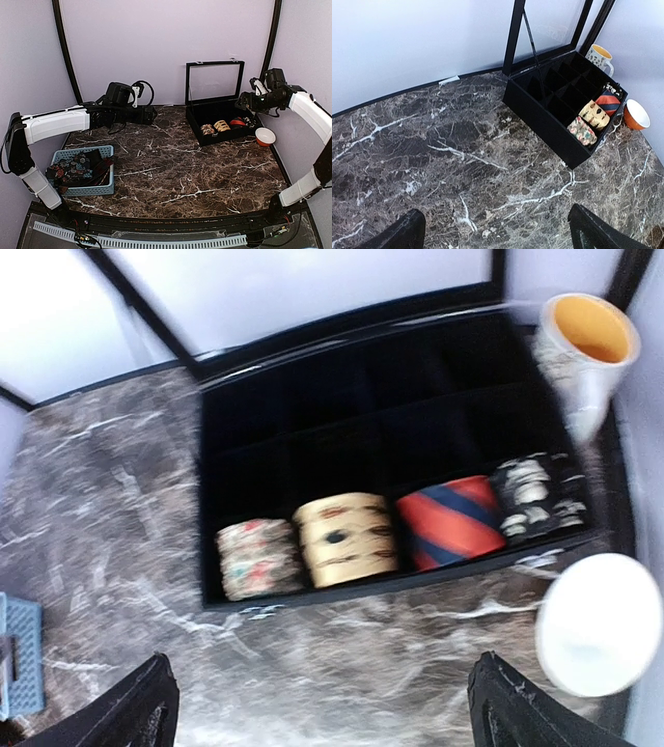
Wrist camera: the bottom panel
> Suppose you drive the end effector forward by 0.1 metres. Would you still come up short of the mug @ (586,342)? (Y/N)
Y
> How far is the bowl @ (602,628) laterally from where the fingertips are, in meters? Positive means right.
0.239
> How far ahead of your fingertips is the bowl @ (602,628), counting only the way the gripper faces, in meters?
0.095
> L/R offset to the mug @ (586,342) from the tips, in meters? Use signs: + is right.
0.248
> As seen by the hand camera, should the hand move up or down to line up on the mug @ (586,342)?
up
